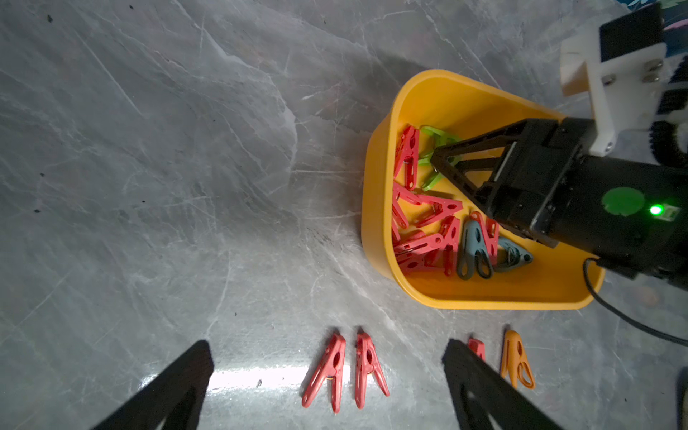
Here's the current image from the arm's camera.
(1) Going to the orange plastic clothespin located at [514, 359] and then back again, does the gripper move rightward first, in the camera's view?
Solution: Yes
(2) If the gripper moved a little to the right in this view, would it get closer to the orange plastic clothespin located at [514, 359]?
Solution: Yes
